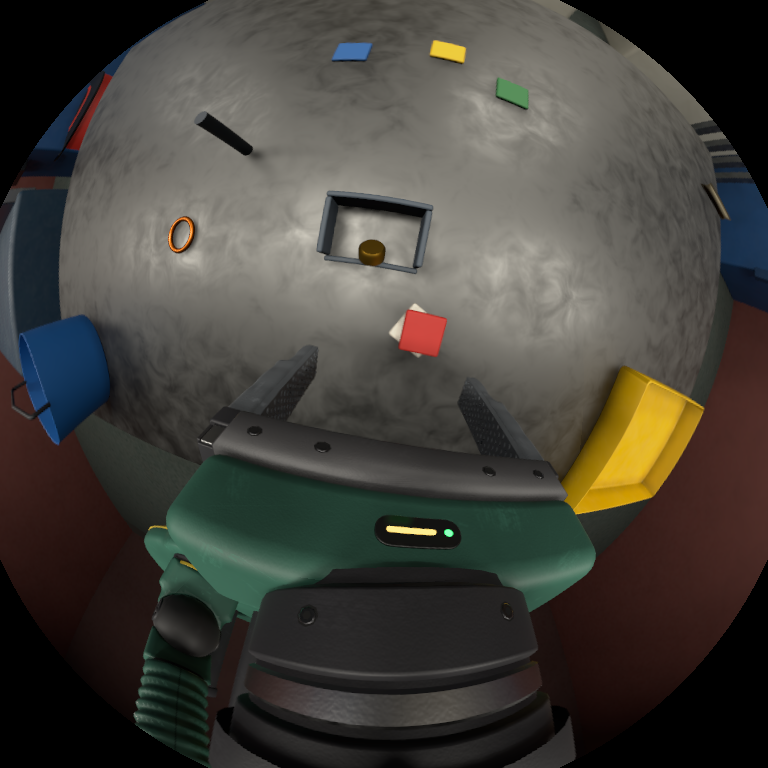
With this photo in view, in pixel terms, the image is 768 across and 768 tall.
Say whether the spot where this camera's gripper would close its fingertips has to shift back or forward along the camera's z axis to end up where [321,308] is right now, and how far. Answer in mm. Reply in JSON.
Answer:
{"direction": "forward", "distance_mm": 172}

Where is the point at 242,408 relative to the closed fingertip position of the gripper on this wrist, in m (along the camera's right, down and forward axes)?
(-0.062, 0.015, -0.095)

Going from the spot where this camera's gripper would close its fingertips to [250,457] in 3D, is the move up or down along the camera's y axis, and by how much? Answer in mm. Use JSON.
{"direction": "down", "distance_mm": 24}

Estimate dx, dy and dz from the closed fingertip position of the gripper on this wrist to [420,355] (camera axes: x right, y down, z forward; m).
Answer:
(0.049, -0.037, 0.190)

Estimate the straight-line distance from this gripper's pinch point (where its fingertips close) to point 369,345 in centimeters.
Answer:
20.3

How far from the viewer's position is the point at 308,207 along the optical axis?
11.59 inches

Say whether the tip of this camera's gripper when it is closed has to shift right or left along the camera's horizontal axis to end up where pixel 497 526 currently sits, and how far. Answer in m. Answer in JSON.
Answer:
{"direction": "right", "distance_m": 0.022}

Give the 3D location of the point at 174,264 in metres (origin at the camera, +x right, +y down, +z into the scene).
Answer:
(-0.381, -0.218, 0.315)

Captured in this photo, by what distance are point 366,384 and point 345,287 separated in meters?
0.15

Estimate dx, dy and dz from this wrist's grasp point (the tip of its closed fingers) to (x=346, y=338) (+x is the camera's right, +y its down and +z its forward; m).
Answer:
(-0.062, -0.063, 0.190)

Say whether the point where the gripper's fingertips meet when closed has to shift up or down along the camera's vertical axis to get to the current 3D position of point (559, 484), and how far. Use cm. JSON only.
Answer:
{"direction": "down", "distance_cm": 4.0}

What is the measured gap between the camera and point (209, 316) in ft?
1.18

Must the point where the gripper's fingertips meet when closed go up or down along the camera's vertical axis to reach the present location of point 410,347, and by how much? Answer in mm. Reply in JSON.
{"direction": "up", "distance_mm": 46}

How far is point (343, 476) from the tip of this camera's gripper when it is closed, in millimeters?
130

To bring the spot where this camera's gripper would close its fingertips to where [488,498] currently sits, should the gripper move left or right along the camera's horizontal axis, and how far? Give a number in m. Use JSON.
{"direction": "right", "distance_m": 0.024}

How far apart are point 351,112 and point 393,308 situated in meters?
0.34

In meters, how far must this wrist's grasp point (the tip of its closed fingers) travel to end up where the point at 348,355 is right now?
0.21

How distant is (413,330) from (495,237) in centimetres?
19.2

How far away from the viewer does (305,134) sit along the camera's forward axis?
0.24 m

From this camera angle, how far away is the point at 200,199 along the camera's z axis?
0.27 meters
